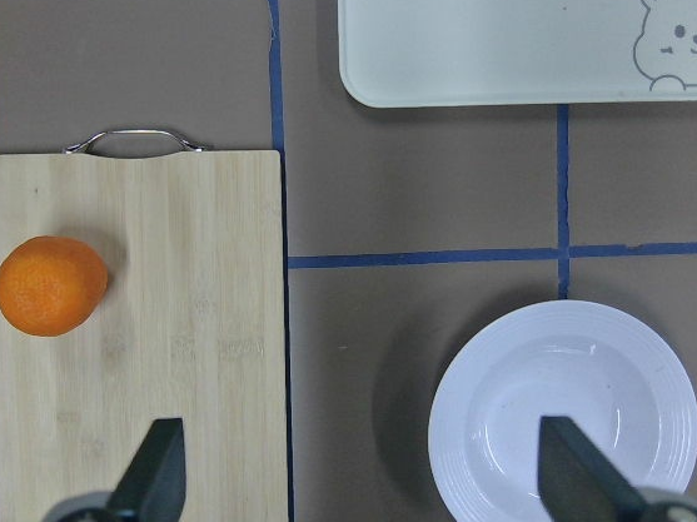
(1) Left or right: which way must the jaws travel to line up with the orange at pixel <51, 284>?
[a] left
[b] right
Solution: a
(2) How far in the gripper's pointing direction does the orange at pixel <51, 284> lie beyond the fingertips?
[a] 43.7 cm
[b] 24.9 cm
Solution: b
